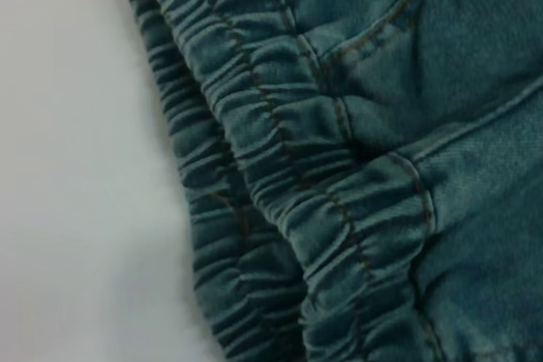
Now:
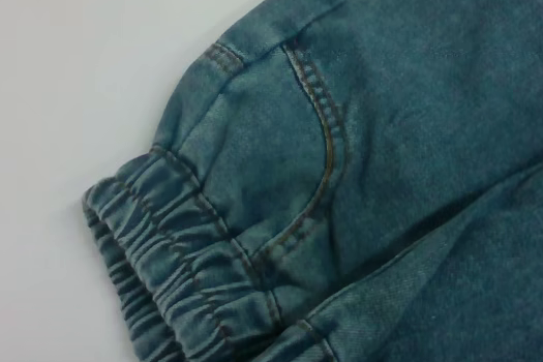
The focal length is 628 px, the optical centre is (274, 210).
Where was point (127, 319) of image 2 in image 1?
[167, 111]
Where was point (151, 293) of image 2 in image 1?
[199, 82]
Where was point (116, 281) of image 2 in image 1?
[156, 68]
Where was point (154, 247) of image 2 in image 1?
[208, 29]
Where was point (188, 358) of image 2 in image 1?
[237, 158]
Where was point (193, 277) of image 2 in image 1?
[251, 70]
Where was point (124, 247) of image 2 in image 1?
[172, 25]
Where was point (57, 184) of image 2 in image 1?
out of view
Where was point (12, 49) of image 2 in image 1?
out of view
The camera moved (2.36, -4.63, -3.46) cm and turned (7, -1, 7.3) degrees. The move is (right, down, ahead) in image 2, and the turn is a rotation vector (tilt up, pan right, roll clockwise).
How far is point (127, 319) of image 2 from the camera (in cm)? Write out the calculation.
Same point in image 1: (167, 111)
Lens distortion: small
Without the rotation = (167, 111) rotated by (-7, 1, -7.3) degrees = (173, 202)
Shift in y = 202 - 319 = -117 px
Pixels from centre = 202 - 210 = -8 px
Depth = (focal length * move down - pixels from centre * move ahead) / shift = (628 * (-4.63) - (-8) * (-3.46)) / (-117) = (-2907.64 - 27.68) / (-117) = -2935.32 / (-117) = 25.1 cm
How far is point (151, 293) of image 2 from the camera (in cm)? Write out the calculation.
Same point in image 1: (199, 82)
Lens distortion: small
Without the rotation = (199, 82) rotated by (-7, 1, -7.3) degrees = (201, 170)
Shift in y = 170 - 293 = -123 px
Pixels from centre = 170 - 210 = -40 px
Depth = (focal length * move down - pixels from centre * move ahead) / shift = (628 * (-4.63) - (-40) * (-3.46)) / (-123) = (-2907.64 - 138.4) / (-123) = -3046.04 / (-123) = 24.8 cm
